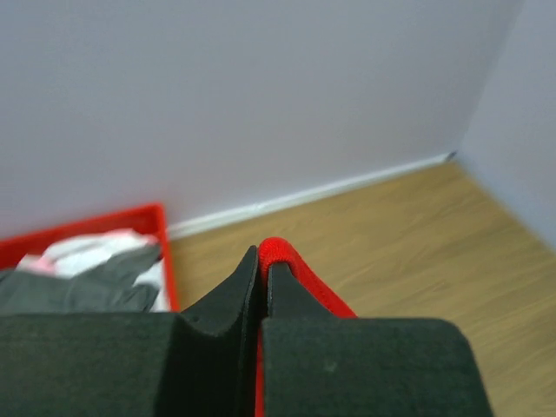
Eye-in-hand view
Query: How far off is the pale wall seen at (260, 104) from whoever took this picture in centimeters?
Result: 62.3cm, roughly.
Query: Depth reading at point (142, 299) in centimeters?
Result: Maybe 56.1cm.
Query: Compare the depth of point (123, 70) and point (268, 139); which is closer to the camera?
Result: Point (123, 70) is the nearer one.
